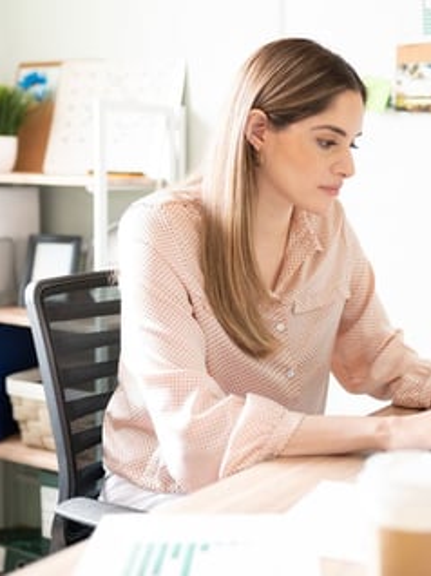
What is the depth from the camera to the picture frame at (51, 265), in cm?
249.4
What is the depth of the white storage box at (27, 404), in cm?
236.9
